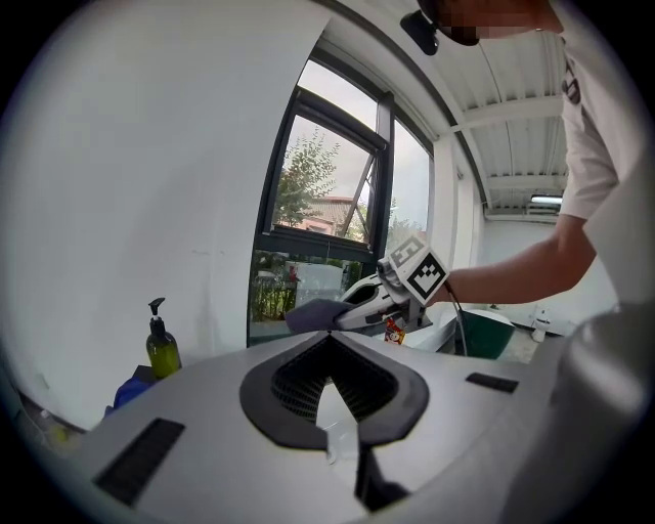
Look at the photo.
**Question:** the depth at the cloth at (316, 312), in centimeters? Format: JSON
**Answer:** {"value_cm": 24.1}

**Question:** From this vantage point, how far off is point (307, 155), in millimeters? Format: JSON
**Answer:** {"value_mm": 769}

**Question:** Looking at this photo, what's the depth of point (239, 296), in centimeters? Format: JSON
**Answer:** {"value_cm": 37.8}

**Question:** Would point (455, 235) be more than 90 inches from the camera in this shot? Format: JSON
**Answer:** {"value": false}

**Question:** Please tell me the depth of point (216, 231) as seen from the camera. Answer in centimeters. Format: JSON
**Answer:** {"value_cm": 33.1}

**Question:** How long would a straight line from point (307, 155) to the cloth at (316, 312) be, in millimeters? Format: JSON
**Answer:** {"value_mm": 857}

